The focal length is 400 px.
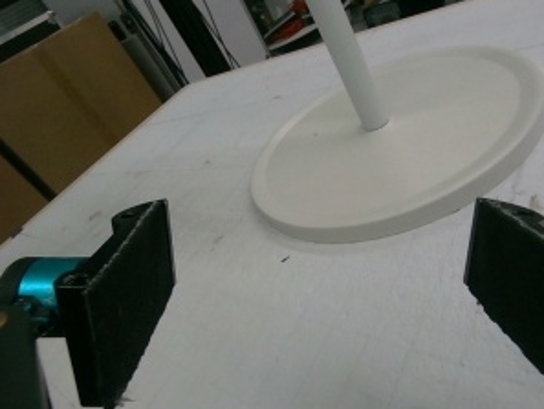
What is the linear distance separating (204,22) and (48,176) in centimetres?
100.4

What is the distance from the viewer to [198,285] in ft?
0.858

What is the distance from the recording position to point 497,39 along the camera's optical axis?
0.312 m

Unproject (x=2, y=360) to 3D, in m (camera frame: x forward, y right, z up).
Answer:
(0.053, -0.036, -0.021)

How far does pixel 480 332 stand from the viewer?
150 millimetres

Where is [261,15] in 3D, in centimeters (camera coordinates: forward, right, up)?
(291.8, -8.0, 138.2)

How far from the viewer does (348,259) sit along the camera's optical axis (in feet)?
0.699

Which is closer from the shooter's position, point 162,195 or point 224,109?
point 162,195

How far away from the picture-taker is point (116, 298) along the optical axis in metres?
0.074

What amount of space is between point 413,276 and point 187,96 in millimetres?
587

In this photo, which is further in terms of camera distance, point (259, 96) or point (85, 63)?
point (85, 63)

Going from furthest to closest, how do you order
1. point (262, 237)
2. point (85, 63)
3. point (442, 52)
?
point (85, 63), point (442, 52), point (262, 237)

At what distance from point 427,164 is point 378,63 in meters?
0.201

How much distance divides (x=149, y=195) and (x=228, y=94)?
0.715 ft

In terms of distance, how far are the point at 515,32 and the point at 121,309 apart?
35.3cm

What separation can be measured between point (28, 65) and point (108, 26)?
508 millimetres

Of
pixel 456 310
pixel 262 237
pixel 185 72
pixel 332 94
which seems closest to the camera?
pixel 456 310

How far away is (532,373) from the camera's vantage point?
0.431 feet

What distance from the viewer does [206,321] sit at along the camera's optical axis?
0.760ft

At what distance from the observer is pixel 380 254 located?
205mm

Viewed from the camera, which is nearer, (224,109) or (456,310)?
(456,310)

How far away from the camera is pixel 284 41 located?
2.866 meters

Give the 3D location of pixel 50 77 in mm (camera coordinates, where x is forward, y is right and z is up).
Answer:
(1788, -994, 566)
